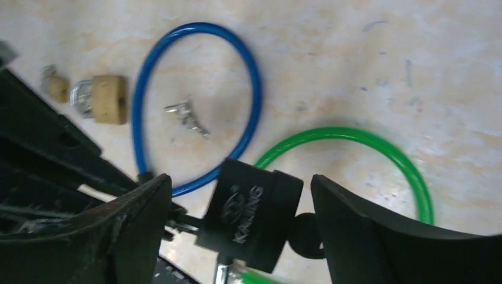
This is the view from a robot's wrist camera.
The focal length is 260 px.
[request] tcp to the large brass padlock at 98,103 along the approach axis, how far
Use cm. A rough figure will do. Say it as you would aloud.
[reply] Nineteen centimetres.
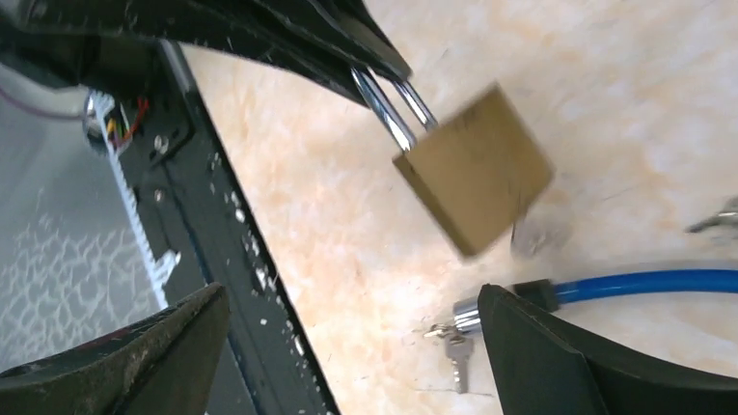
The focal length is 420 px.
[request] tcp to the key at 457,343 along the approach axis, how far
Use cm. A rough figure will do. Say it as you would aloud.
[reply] Four centimetres.
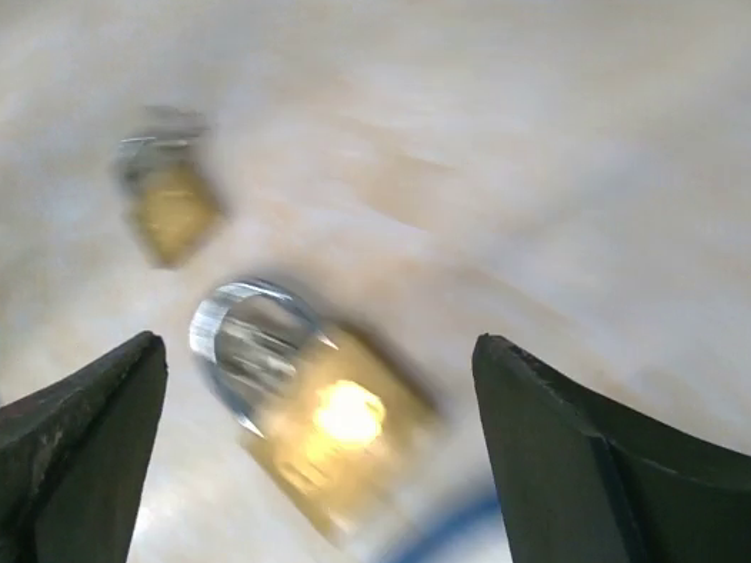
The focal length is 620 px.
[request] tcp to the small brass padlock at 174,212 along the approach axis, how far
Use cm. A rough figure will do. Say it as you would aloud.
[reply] Ten centimetres.
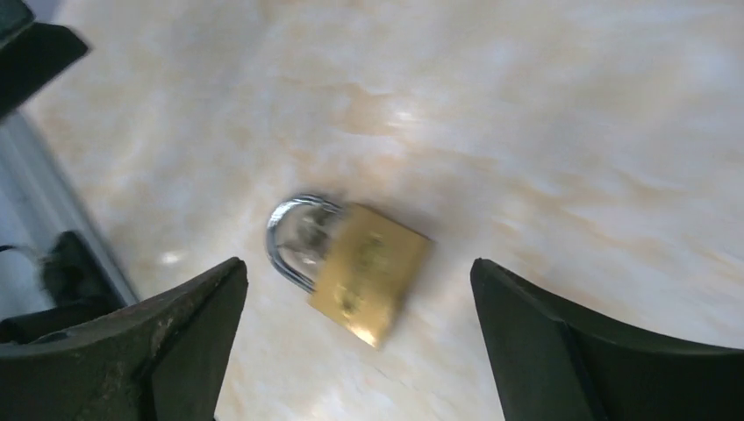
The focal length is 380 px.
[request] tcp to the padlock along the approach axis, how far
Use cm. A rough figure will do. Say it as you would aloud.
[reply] Four centimetres.
